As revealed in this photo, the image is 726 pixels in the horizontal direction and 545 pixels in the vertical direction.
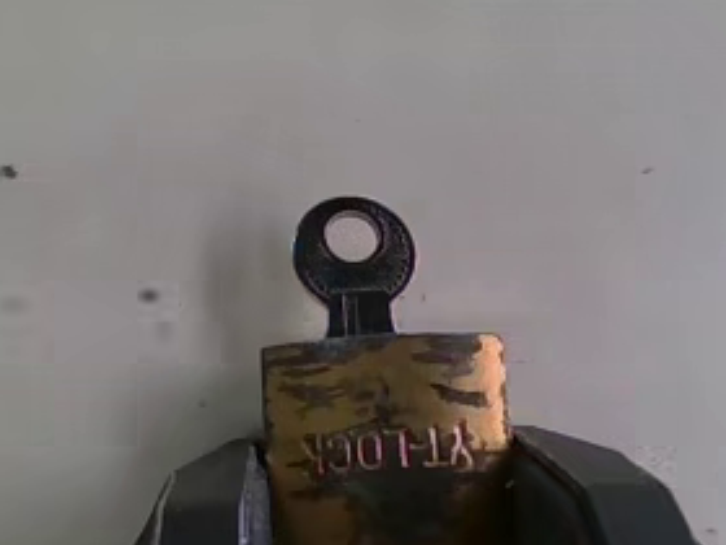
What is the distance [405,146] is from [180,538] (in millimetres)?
63

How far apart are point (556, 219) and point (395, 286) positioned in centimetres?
2.8

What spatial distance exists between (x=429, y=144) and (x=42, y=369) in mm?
51

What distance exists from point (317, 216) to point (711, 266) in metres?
0.05

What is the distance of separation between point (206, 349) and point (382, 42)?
43 mm

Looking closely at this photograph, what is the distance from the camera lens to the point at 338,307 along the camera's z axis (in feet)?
0.34

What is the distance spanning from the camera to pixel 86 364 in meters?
0.11

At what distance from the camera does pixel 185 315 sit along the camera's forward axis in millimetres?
114

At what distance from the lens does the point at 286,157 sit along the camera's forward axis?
0.395 ft

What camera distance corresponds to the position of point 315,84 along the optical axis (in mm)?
123

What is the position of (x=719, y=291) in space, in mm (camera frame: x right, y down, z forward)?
(43, 3, 127)

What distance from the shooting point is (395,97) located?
12.5cm

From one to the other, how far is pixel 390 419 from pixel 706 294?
0.05m

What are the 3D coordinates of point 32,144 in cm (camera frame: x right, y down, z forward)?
(-3.7, -1.4, 11.5)

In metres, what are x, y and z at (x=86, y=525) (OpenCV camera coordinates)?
(-0.029, 0.027, 0.105)

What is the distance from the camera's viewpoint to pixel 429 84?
0.13 meters

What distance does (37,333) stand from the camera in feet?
0.36

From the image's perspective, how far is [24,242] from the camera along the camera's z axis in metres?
0.11
